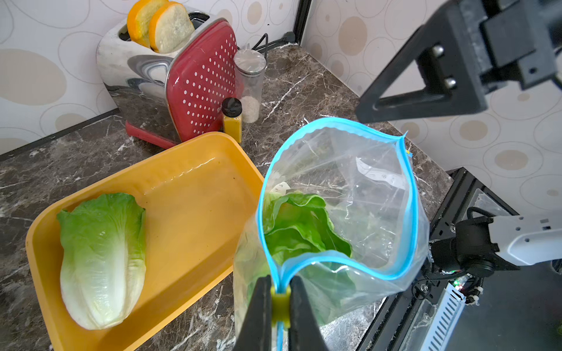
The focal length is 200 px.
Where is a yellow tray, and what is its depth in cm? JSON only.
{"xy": [195, 182], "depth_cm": 43.9}
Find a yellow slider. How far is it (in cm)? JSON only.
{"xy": [280, 303], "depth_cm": 8.0}
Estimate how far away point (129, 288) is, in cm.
29.2
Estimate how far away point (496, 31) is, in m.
0.11
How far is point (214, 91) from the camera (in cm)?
42.4
